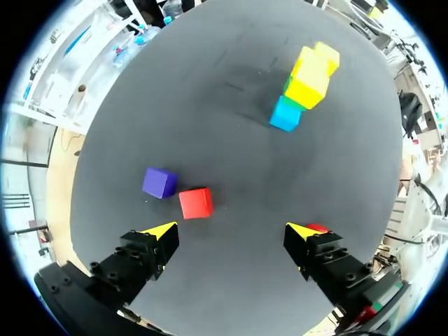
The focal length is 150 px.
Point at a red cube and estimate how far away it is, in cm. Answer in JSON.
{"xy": [195, 203], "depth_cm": 15.3}
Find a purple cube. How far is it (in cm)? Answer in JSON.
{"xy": [159, 181], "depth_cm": 15.5}
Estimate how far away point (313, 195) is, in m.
0.177
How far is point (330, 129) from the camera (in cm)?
18.1
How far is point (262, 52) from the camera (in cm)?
19.2
